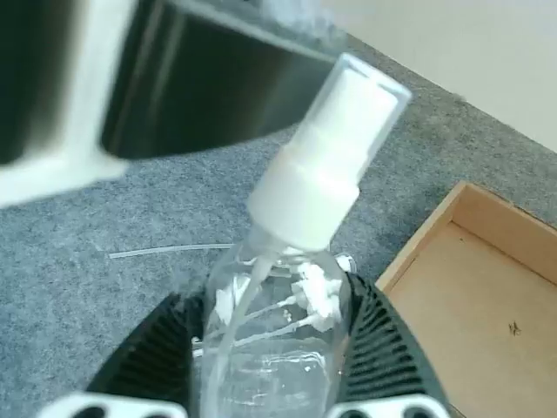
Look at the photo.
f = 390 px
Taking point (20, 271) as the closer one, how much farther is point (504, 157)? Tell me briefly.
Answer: Looks like 12.7 cm.
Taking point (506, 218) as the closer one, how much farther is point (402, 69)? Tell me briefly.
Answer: Looks like 18.5 cm.
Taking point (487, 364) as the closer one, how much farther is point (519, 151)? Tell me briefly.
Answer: Looks like 14.6 cm.
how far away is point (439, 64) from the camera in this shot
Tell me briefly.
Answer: About 44.5 cm from the camera.
